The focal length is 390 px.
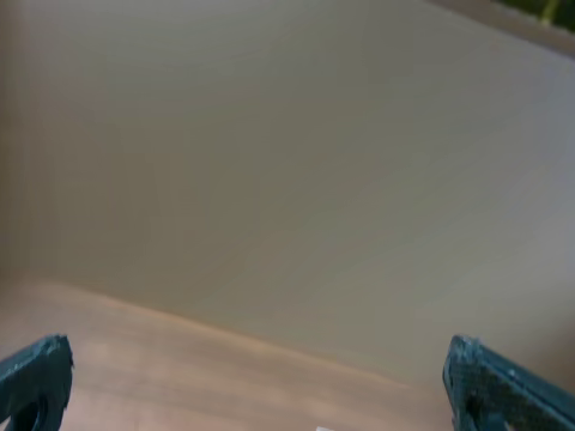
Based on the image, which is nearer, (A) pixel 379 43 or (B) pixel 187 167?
(A) pixel 379 43

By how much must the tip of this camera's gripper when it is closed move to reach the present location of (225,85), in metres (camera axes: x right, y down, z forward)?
(-0.104, -0.267, 0.597)

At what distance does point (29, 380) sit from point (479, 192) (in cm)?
82.9

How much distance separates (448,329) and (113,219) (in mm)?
773

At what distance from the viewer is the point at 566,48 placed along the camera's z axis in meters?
0.68

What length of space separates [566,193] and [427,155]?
11.40 inches

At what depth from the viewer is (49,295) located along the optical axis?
79.7 cm

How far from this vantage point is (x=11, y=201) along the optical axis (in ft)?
2.49

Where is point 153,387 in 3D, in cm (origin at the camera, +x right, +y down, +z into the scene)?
(-23.7, 30.5, 67.0)

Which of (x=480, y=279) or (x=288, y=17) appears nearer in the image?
(x=288, y=17)

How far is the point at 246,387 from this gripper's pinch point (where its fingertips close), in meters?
0.72

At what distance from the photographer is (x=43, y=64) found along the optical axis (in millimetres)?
667

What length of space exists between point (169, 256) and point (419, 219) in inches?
20.56

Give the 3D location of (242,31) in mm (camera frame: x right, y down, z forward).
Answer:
(-78, -315, 660)

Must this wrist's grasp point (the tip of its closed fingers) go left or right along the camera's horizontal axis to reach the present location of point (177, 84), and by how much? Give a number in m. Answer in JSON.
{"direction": "left", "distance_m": 0.191}

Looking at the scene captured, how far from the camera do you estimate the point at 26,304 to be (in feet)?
2.44

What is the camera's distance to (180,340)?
0.81m

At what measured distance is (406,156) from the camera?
75.1cm

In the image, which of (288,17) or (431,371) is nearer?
(288,17)

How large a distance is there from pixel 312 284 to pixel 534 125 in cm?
51.9

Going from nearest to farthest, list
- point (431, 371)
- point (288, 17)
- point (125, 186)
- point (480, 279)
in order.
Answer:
point (288, 17) → point (125, 186) → point (480, 279) → point (431, 371)

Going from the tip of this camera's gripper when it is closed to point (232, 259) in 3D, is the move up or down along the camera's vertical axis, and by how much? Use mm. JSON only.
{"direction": "down", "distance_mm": 59}

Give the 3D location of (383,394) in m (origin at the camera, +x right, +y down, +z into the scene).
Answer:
(0.212, 0.396, 0.872)

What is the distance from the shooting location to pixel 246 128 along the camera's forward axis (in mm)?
721

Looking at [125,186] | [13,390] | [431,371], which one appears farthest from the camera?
[431,371]

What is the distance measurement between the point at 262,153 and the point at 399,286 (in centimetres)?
41.1

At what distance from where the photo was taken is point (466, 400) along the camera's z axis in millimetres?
89
